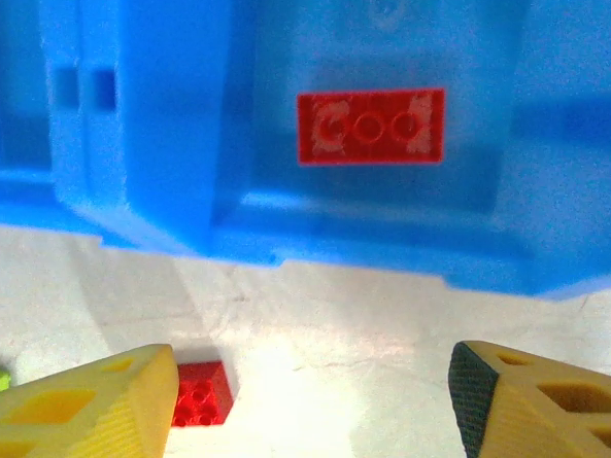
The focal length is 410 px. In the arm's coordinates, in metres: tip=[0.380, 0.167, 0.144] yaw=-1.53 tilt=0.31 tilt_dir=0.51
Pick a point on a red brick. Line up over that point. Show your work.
Red brick: at (369, 128)
Going straight down, the gripper lands at: (338, 265)
Gap right in the image ≈ 0.011 m
Gap up in the image ≈ 0.056 m
Image right, in the arm's axes = (cos(yaw), sin(yaw)) = (cos(-1.53), sin(-1.53)) = (0.041, -0.999)
Image up, in the arm's axes = (-sin(yaw), cos(yaw)) = (0.999, 0.041)
Move = gap right · image right + gap up · image up = 0.011 · (0.041, -0.999) + 0.056 · (0.999, 0.041) = (0.056, -0.009) m
New position = tip + move = (0.380, 0.167) + (0.056, -0.009) = (0.436, 0.158) m
Length of the move = √(0.056² + (-0.009)²) = 0.057 m
Lined up already (within 0.02 m)? 0.057 ≥ 0.02, so no
